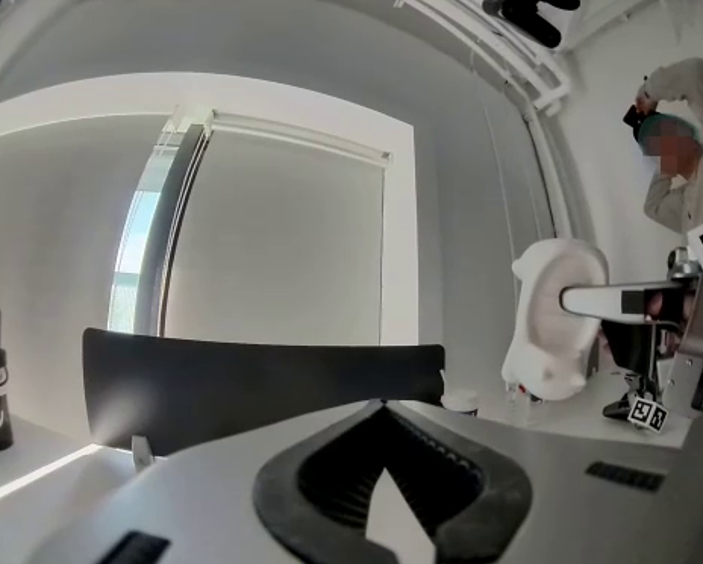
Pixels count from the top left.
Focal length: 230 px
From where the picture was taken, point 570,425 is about 40.7 cm away.
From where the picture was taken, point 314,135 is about 80.8 cm away.
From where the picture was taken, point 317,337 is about 71.0 cm away.
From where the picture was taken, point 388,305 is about 76.5 cm away.
